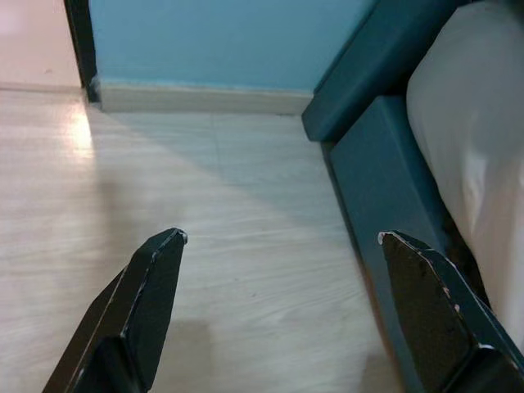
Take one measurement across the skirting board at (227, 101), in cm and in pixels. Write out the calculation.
Actual span: about 45.5 cm
Edge pixels: (101, 97), (306, 105)
Apparent span = sqrt((306 - 101)^2 + (105 - 97)^2) = 205 px
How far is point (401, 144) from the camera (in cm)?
57.1
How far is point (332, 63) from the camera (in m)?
0.699
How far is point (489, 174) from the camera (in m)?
0.412
